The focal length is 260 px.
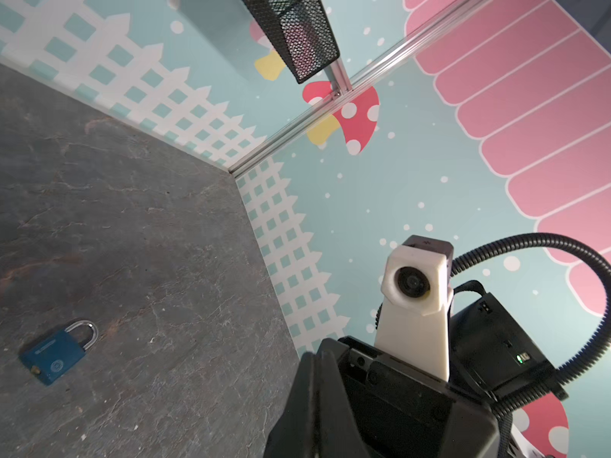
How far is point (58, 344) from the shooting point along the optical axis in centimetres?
27.8

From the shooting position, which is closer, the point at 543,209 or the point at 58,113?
the point at 58,113

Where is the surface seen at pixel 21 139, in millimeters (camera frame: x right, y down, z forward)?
(-373, -110, 347)

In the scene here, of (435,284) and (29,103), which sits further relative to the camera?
(29,103)

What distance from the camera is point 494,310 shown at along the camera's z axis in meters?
0.206

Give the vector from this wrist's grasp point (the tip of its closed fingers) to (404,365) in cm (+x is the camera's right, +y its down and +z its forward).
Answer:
(6.2, 3.5, 7.1)

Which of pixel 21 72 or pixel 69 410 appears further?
pixel 21 72

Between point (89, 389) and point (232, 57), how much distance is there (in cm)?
57.1

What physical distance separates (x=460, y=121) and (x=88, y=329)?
807mm

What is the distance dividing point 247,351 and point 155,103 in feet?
1.742

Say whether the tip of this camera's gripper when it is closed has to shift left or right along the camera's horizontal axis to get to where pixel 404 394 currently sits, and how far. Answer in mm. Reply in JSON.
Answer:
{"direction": "right", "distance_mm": 56}

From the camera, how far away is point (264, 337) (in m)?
0.596

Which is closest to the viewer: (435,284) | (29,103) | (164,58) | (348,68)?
(435,284)

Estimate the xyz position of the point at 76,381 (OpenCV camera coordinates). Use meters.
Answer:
(-0.246, 0.154, 0.289)

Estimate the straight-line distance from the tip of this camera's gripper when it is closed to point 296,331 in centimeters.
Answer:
68.4

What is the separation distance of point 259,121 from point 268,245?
348 mm

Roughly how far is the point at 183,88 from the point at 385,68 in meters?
0.533

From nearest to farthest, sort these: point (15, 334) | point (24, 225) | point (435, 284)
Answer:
point (435, 284) < point (15, 334) < point (24, 225)

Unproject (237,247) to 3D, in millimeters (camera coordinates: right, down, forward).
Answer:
(-173, 42, 663)

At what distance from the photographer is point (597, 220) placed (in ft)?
1.643

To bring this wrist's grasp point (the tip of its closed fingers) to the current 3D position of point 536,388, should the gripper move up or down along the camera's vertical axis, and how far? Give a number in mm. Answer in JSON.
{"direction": "down", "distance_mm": 57}

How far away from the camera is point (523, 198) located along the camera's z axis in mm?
556

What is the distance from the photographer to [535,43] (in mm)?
574

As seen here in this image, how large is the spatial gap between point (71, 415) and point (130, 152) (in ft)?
1.309

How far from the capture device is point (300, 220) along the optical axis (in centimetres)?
77.4

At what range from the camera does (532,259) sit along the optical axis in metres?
0.540

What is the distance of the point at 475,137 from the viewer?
0.607m
